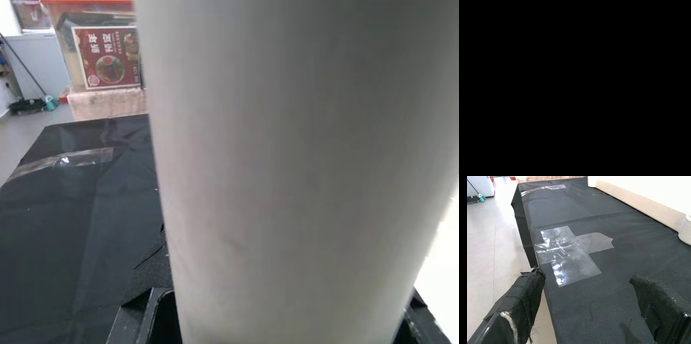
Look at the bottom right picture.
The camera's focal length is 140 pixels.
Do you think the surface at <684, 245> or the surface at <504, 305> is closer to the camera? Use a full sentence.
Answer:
The surface at <684, 245> and the surface at <504, 305> differ in depth, and the closer of them is the surface at <504, 305>.
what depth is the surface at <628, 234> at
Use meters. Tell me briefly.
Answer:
From the lens, the surface at <628, 234> is about 0.271m away.
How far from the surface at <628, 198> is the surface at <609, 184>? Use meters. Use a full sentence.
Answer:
The surface at <628, 198> lies at a distance from the surface at <609, 184> of about 0.114m.
